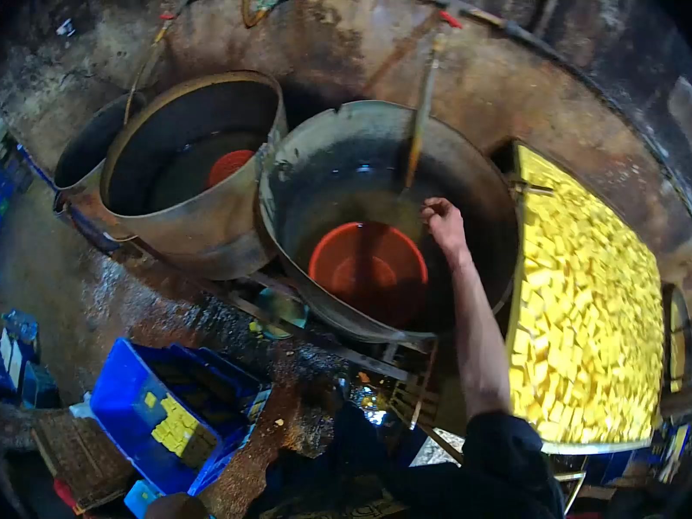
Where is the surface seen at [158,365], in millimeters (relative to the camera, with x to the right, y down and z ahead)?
(-580, 328, 627)

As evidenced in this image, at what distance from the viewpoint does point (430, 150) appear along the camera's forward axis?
2.363 feet

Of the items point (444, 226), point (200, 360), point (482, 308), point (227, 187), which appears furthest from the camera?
point (200, 360)

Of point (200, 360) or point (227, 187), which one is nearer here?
point (227, 187)

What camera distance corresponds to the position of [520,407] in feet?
1.528

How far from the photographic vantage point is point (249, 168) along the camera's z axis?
0.510m

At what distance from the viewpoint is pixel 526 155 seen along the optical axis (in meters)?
0.773

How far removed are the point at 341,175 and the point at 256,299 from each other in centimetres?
80.7

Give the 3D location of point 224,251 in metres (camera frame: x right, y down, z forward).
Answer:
(-0.332, -0.023, 0.680)

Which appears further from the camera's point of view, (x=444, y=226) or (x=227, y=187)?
(x=227, y=187)

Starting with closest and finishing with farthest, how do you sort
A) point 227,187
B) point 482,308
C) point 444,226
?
point 482,308, point 444,226, point 227,187

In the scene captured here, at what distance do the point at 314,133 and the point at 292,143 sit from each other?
76 millimetres

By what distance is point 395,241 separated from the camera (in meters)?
0.723

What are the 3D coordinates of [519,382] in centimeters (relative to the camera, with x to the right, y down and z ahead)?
(41.5, 29.0, 48.8)

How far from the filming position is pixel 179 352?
2.618ft

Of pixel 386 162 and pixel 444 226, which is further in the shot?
pixel 386 162

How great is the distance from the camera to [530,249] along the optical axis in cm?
64.0

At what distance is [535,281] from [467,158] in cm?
39.2

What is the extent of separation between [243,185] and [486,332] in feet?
1.731

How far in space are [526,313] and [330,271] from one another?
554 mm

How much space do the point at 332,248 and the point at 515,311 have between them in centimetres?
51.5

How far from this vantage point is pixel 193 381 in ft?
2.154

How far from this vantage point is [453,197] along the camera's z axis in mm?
833
